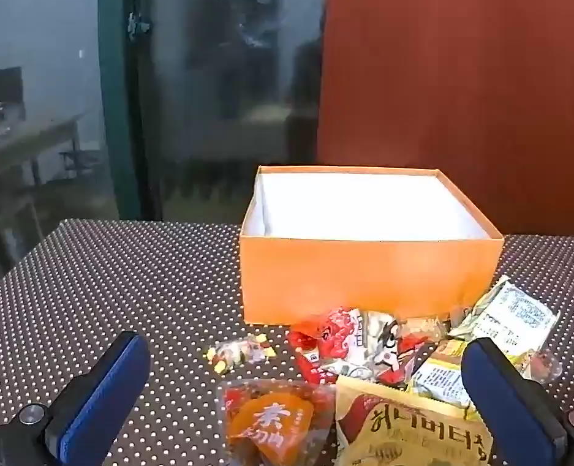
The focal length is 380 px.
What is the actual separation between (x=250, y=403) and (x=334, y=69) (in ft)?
1.532

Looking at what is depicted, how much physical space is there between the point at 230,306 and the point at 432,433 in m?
0.308

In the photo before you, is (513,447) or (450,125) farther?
(450,125)

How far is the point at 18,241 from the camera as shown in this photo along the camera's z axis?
3.600 feet

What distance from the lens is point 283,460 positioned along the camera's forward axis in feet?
0.855

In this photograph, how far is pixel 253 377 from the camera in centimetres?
37.5

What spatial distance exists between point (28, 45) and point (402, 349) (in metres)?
1.063

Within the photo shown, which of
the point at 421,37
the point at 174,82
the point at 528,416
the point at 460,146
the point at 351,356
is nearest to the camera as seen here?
the point at 528,416

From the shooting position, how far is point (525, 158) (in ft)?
1.855

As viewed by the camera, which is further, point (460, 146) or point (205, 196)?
point (205, 196)

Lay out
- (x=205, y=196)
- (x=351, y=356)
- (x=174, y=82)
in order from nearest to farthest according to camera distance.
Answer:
1. (x=351, y=356)
2. (x=174, y=82)
3. (x=205, y=196)

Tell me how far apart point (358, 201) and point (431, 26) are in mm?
312

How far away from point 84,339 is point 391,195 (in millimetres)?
510

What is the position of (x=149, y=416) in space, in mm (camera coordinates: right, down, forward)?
(-134, 178, 321)

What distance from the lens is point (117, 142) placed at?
0.779 m

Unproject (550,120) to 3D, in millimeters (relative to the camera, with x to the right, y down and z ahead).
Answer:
(455, -195, 522)

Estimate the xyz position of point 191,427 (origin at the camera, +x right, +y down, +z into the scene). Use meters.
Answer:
(-0.091, 0.182, 0.315)

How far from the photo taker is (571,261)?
575 millimetres

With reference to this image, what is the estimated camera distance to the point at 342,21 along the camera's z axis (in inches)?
19.41

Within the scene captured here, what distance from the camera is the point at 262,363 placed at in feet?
1.289

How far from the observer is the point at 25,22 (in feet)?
2.280

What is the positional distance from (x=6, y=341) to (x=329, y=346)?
1.352ft

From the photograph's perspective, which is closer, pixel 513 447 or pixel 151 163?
pixel 513 447
